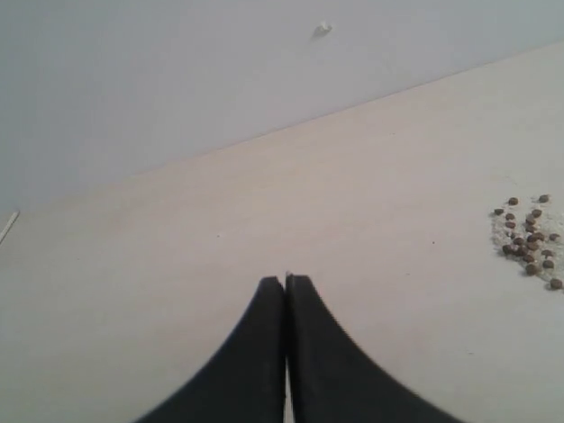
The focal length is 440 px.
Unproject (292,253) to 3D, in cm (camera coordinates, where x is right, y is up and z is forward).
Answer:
(1.0, -4.1, 44.1)

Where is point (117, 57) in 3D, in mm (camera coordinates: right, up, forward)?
(-212, 199, 565)

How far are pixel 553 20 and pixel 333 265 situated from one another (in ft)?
1.769

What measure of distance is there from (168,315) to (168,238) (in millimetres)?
122

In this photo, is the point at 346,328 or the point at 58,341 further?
the point at 58,341

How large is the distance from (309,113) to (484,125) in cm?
24.6

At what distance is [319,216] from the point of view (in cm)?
47.6

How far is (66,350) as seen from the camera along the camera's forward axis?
16.53 inches

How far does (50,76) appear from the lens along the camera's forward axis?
1.853 feet

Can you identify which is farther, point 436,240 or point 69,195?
point 69,195

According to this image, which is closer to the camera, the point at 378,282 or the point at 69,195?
the point at 378,282

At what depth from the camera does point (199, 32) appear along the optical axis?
1.853ft

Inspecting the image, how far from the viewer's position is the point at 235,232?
0.494m

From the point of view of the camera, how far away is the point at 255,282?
42.2cm

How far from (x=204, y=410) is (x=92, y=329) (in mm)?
414

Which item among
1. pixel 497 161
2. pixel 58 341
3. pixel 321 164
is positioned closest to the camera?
pixel 58 341

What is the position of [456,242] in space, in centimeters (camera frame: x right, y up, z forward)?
(15.3, -2.7, 39.5)

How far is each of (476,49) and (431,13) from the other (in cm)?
10.1

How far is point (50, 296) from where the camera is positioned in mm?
493

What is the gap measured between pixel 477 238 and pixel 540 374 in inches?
5.18

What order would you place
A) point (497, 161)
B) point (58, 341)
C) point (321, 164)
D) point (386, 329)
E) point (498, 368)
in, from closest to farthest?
1. point (498, 368)
2. point (386, 329)
3. point (58, 341)
4. point (497, 161)
5. point (321, 164)

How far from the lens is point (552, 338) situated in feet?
0.997

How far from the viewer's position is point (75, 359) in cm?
40.7
